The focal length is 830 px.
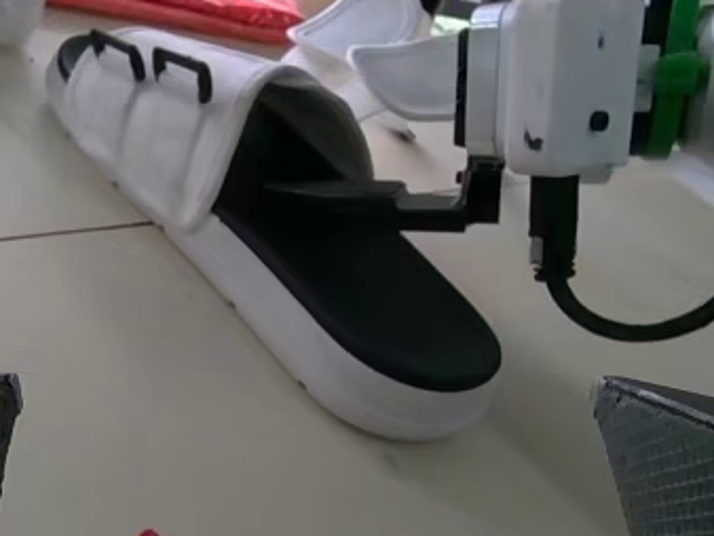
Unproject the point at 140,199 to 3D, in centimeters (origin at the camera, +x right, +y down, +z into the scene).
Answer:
(-9.0, -2.9, 34.2)

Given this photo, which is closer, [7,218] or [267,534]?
[267,534]

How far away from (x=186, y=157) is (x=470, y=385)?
0.453 feet

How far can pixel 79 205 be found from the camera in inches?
13.29

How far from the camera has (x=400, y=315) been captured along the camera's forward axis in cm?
31.2

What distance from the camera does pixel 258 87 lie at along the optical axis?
1.042 ft

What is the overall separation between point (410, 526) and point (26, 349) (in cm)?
13.3

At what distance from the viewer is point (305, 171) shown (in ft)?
1.167

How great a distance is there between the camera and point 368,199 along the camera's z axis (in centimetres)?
33.2

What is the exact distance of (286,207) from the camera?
1.132 ft

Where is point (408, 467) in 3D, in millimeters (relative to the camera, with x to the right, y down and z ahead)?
(17, 67, 280)

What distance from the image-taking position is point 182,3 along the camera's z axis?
57.9 cm

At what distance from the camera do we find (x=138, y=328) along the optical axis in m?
0.284

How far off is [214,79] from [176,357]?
0.368 ft

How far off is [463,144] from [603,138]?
4.3cm

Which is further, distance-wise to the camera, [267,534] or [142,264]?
[142,264]

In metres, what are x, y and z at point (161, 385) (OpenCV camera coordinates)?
(-0.064, 0.038, 0.264)

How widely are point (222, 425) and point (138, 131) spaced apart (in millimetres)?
144

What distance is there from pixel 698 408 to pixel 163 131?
0.914 ft

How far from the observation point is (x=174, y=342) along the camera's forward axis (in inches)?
11.24
